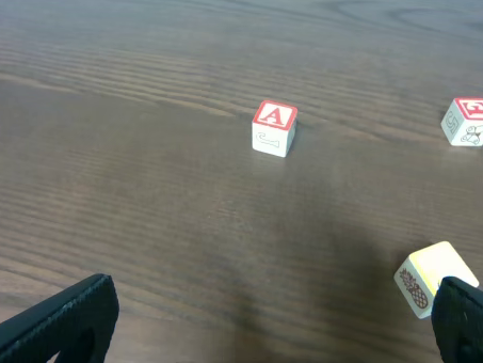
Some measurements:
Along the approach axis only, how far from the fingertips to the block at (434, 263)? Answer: roughly 0.08 meters
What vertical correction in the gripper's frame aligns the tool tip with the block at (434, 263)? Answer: down: 0.06 meters
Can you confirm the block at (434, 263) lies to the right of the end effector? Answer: yes
